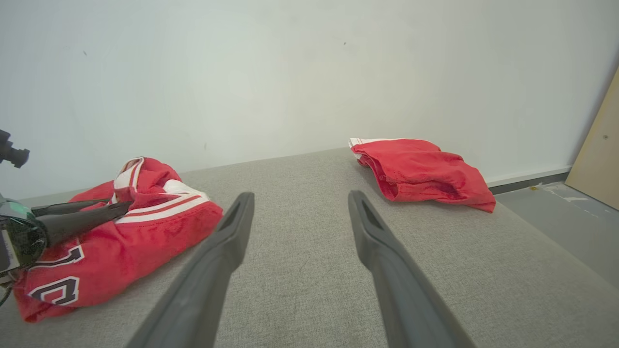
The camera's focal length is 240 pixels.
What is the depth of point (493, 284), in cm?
21.5
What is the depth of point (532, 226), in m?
0.279
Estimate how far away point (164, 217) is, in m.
0.234
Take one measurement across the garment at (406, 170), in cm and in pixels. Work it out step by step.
Physical size ≈ 17.6 cm
Edge pixels: (362, 165), (483, 179)
Size in the image = √((483 - 362)² + (179 - 165)²) = 122 px
